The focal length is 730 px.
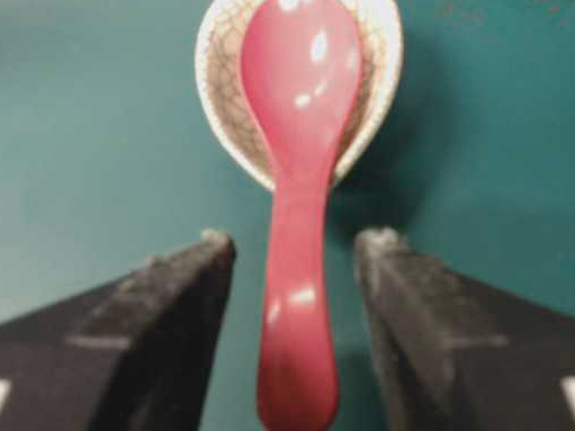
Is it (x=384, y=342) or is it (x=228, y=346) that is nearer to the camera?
(x=384, y=342)

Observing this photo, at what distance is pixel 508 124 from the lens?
228 millimetres

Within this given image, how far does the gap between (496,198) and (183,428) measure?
5.11 inches

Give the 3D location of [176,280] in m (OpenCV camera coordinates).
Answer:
(-0.018, 0.010, 0.116)

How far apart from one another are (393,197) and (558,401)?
14.8 cm

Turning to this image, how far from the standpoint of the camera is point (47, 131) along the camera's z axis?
25.3 centimetres

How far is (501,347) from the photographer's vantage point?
0.272ft

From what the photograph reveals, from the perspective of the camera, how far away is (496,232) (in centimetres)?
20.9

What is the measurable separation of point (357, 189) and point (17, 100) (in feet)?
0.42

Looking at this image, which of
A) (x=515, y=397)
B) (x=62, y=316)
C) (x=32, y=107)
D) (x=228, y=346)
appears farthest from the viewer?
(x=32, y=107)

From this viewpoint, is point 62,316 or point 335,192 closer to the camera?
point 62,316

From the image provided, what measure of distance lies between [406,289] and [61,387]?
0.174 ft

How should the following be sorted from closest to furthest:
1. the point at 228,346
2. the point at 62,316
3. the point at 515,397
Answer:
the point at 515,397 < the point at 62,316 < the point at 228,346

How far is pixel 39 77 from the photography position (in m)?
0.27

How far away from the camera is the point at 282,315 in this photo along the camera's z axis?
154 mm

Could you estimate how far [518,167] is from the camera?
0.22 m

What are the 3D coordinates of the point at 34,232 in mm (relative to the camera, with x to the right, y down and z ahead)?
(-80, 5, 233)

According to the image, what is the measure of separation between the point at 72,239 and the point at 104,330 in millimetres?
144

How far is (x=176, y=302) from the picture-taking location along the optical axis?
10.7cm

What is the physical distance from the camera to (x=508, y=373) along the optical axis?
78 mm

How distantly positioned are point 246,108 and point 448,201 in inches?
2.61

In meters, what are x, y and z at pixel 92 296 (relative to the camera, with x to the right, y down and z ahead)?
(-0.028, 0.012, 0.107)

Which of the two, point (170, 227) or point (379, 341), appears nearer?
point (379, 341)
